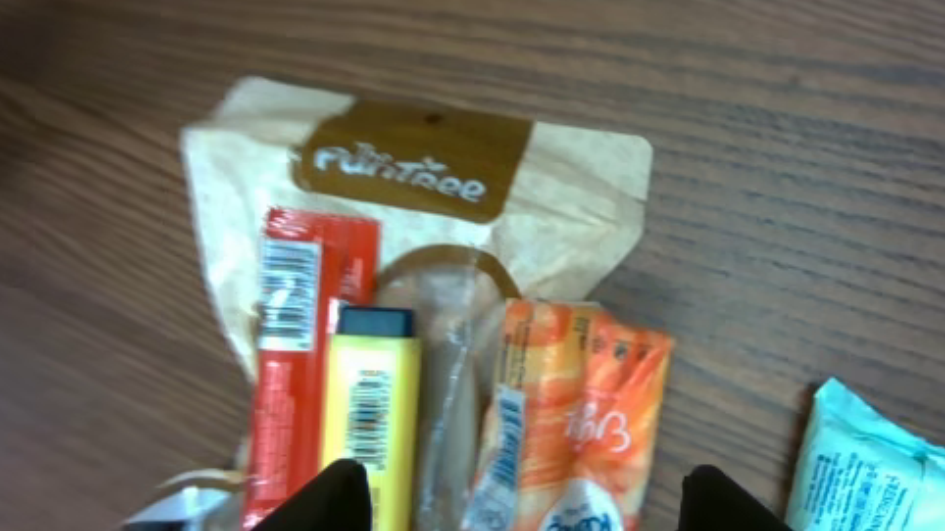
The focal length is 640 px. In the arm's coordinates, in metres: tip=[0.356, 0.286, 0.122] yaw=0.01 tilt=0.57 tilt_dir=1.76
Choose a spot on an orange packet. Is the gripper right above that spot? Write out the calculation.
Orange packet: pixel (583, 365)
Spot straight below the gripper: (567, 426)
Error right in the picture ≈ 0.004 m
Error up in the picture ≈ 0.017 m
Picture right, in the arm's axes = (cos(yaw), sin(yaw)) = (cos(0.01), sin(0.01)) = (1.000, 0.010)
Picture up, in the arm's axes = (-sin(yaw), cos(yaw)) = (-0.010, 1.000)
Move = error right · picture right + error up · picture up = 0.004 · (1.000, 0.010) + 0.017 · (-0.010, 1.000) = (0.004, 0.017) m
Goal = tip + move = (0.356, 0.286) + (0.004, 0.017) = (0.360, 0.303) m
Distance to move = √(0.004² + 0.017²) = 0.017 m
Lined up (within 0.02 m)? 0.017 < 0.02, so yes
